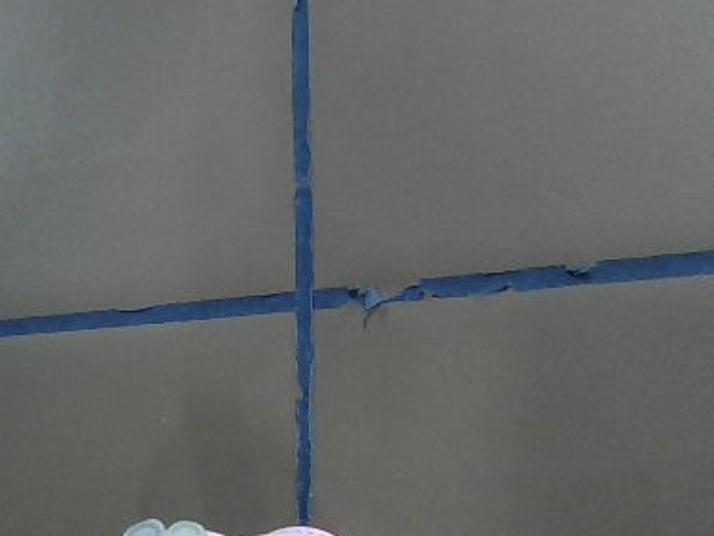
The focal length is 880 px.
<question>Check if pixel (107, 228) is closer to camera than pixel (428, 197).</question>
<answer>no</answer>
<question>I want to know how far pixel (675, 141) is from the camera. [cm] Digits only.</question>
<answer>38.2</answer>
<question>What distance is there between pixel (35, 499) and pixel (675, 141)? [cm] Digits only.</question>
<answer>36.3</answer>
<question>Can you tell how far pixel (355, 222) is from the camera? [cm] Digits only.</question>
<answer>42.8</answer>
